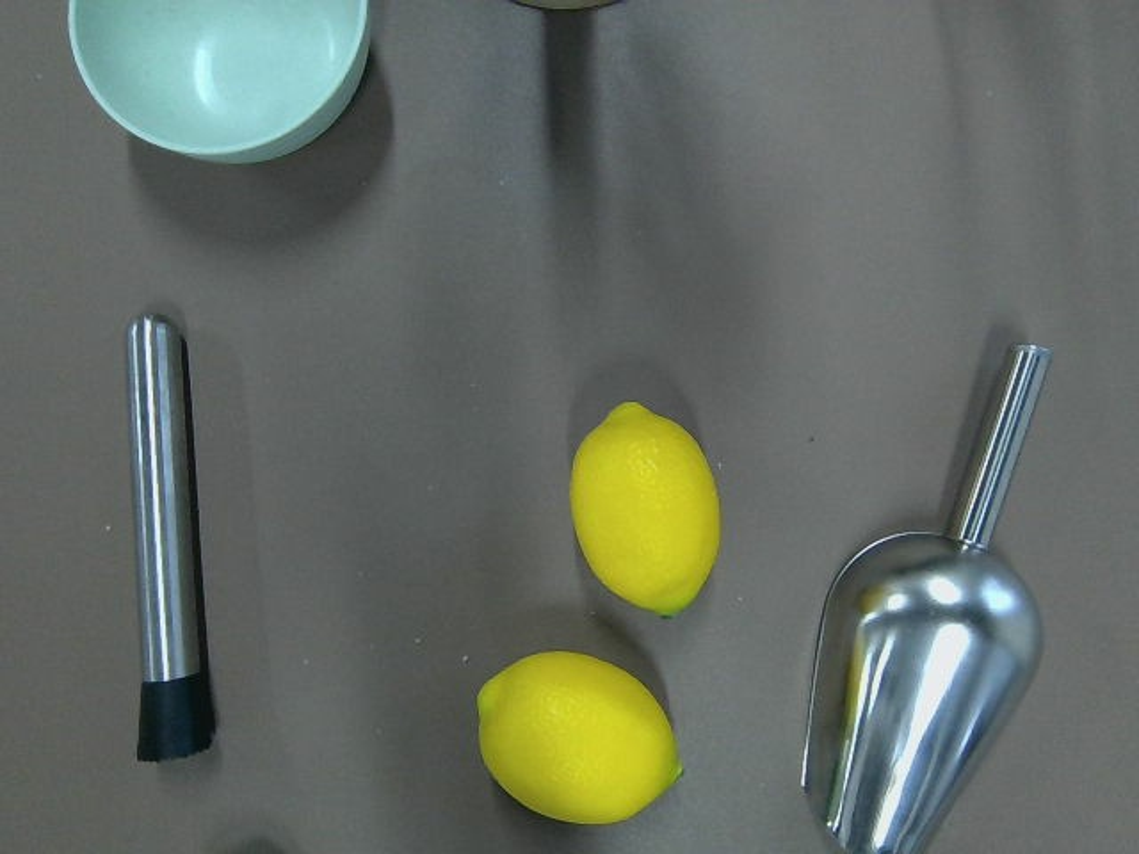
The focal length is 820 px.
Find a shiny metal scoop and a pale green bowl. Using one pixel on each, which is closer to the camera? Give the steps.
Shiny metal scoop: pixel (928, 653), depth ≈ 36.2 cm
Pale green bowl: pixel (226, 80), depth ≈ 41.1 cm
Depths: 36.2 < 41.1
Answer: shiny metal scoop
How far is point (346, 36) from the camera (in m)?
0.395
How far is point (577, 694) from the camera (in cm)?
34.0
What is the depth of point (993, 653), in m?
0.358
